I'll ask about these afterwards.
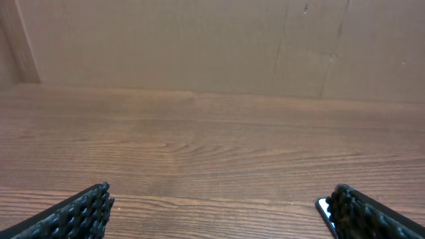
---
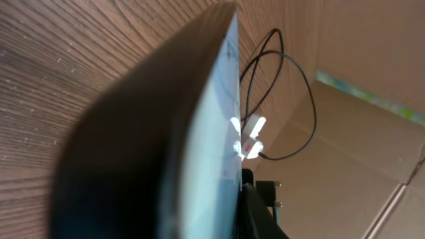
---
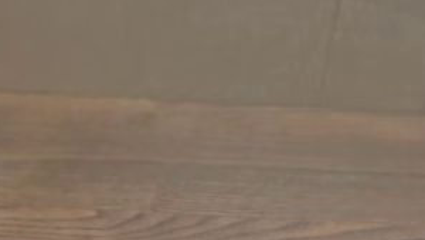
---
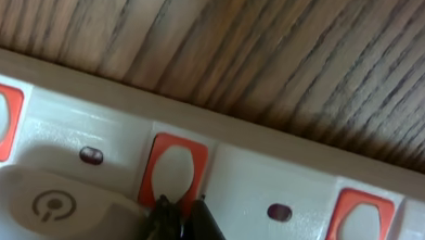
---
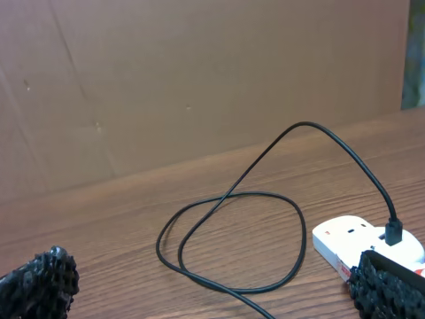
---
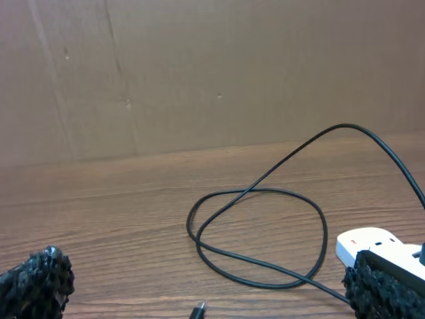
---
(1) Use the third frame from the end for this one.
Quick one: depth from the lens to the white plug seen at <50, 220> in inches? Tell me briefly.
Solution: Depth: 3 in.
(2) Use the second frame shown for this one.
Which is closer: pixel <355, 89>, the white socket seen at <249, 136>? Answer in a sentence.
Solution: The white socket seen at <249, 136> is closer.
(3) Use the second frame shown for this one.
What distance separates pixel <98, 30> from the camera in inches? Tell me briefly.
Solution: Around 7 in.
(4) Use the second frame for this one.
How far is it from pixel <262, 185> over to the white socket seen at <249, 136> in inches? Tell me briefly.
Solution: Close to 14 in.
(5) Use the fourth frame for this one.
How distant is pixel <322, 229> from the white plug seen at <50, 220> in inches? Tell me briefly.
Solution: approx 3 in
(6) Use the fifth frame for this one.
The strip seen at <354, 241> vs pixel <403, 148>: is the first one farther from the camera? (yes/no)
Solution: No
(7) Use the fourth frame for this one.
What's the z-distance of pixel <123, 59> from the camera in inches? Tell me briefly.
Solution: 4 in.
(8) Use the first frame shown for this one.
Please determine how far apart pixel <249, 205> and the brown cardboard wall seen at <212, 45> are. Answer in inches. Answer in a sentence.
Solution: I get 17 in.
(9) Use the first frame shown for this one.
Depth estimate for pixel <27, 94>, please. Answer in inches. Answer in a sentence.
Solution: That's 22 in.
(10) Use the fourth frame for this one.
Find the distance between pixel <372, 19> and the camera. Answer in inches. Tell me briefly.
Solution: Roughly 4 in from the viewpoint.
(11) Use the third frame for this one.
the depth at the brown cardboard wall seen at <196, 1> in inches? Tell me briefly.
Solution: About 23 in from the camera.
